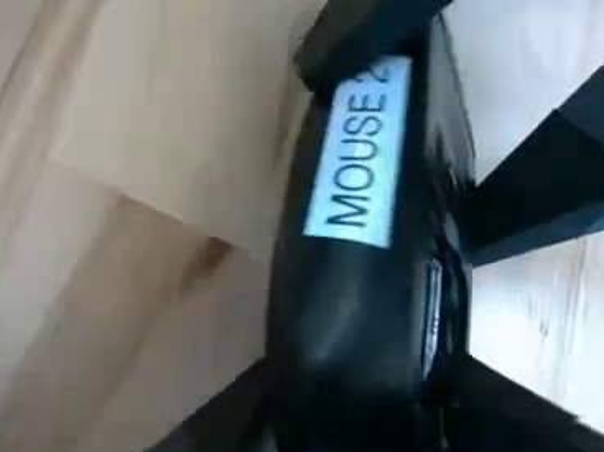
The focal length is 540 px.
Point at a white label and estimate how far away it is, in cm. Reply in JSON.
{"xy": [356, 181], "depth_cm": 8.4}
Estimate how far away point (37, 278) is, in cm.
8.0
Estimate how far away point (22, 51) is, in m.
0.080
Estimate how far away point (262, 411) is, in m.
0.086
